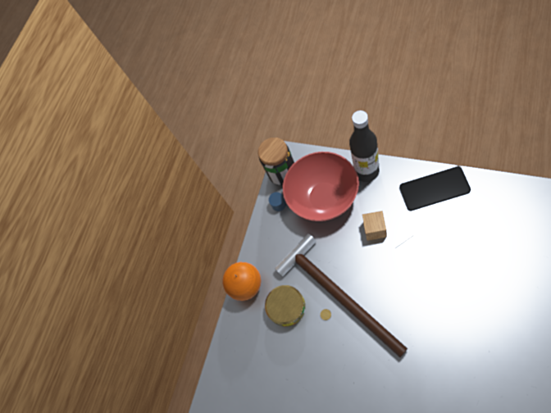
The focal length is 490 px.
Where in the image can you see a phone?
(434, 188)

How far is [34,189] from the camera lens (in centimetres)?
99.9

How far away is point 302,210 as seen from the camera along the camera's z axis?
114.5 cm

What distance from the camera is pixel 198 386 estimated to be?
106.1 centimetres

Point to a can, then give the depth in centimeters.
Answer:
[284,306], 105.1 centimeters

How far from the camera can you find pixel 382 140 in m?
1.94

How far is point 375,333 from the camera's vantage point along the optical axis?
99.8 centimetres

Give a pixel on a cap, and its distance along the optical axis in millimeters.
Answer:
(277, 201), 1158 millimeters

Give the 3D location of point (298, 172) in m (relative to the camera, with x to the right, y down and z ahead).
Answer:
(0.054, -0.081, 1.168)

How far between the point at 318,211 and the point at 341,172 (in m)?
0.11

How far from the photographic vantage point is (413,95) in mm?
1985

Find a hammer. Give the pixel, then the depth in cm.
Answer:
(338, 293), 104.5 cm

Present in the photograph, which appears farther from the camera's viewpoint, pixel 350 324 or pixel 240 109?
pixel 240 109

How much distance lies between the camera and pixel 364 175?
113.2 centimetres

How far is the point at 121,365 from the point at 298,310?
0.64m

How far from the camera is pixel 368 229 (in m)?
1.06

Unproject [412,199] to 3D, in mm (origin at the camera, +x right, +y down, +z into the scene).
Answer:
(311, -16, 1108)

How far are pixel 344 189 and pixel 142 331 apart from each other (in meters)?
0.76

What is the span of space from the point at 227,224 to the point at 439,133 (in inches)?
35.31

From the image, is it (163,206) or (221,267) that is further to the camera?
(221,267)

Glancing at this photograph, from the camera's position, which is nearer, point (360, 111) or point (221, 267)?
point (360, 111)
